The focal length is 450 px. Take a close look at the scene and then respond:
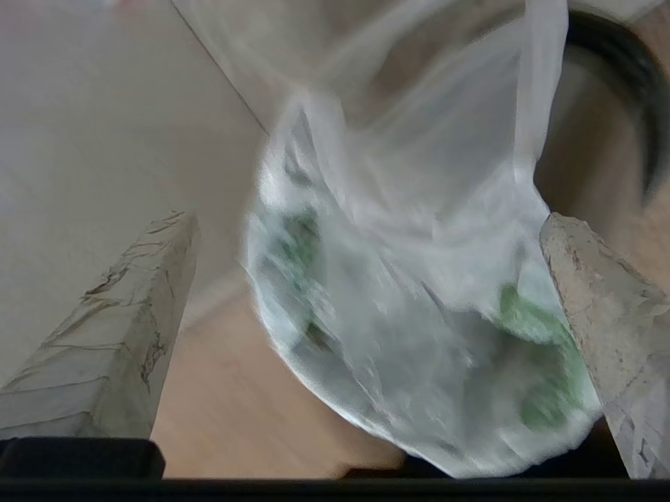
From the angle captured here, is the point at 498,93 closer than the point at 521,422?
Yes

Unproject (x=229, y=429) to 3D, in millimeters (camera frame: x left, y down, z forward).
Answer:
(287, 488, 1219)

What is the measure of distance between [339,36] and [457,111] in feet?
1.270

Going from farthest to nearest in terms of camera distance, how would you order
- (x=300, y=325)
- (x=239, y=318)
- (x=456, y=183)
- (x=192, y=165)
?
(x=239, y=318), (x=192, y=165), (x=300, y=325), (x=456, y=183)

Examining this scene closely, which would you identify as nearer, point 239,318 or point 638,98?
point 638,98

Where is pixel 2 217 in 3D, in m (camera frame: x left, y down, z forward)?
(0.312, -0.031, 0.418)

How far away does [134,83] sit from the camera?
1.816 feet

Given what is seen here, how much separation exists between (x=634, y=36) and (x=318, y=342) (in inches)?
13.94

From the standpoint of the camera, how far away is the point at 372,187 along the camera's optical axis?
18.7 cm

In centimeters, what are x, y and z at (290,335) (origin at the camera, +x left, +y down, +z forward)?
(3.1, 5.8, 30.7)

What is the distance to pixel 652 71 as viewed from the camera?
1.184ft

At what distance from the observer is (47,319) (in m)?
0.410

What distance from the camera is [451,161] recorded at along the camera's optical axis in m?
0.171

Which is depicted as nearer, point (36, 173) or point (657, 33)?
point (657, 33)

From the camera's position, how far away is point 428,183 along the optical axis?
0.173m

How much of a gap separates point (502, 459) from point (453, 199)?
16.2cm

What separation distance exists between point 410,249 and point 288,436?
3.179 feet

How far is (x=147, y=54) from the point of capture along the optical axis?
22.89 inches

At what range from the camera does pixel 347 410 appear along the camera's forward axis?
11.69 inches

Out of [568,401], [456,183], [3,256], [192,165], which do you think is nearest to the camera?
[456,183]

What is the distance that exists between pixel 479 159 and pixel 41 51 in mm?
541

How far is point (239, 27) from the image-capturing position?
58.4 cm

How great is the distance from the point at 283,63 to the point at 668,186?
44.1 centimetres
